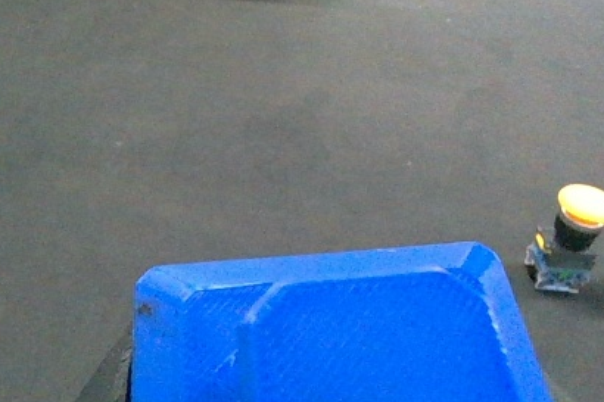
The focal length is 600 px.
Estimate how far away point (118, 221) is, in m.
0.49
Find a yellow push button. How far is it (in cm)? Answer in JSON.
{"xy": [587, 205], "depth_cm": 40.1}
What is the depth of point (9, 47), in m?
0.75
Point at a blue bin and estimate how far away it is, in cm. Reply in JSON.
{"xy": [358, 392], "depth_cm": 6.4}
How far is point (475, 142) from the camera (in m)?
0.62
